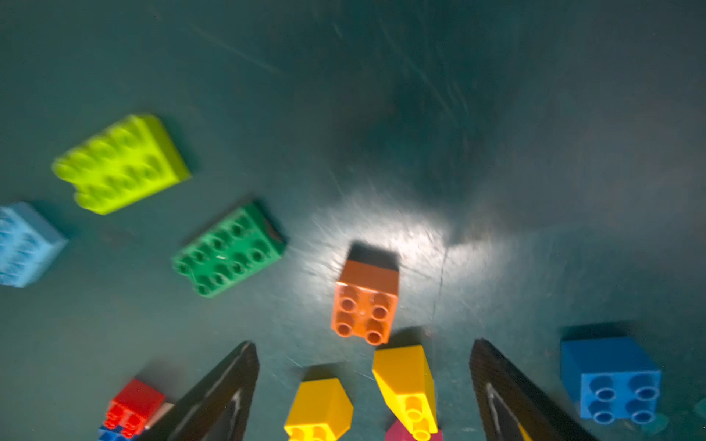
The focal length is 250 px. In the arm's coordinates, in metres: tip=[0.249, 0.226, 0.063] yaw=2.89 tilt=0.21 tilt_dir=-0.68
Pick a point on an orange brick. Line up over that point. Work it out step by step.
Orange brick: pixel (364, 305)
Going straight down, the gripper lands at: (372, 296)
Error right in the picture ≈ -0.004 m
Error up in the picture ≈ -0.006 m
Picture right, in the arm's axes = (cos(yaw), sin(yaw)) = (cos(2.89), sin(2.89)) = (-0.969, 0.249)
Picture up, in the arm's axes = (-sin(yaw), cos(yaw)) = (-0.249, -0.969)
Move = error right * picture right + error up * picture up = -0.004 * (-0.969, 0.249) + (-0.006) * (-0.249, -0.969) = (0.005, 0.005) m
Goal = tip + move = (0.249, 0.226) + (0.005, 0.005) = (0.254, 0.231) m
Distance to move = sqrt(0.005^2 + 0.005^2) = 0.007 m
Lined up before the move (within 0.02 m)? 0.007 < 0.02, so yes
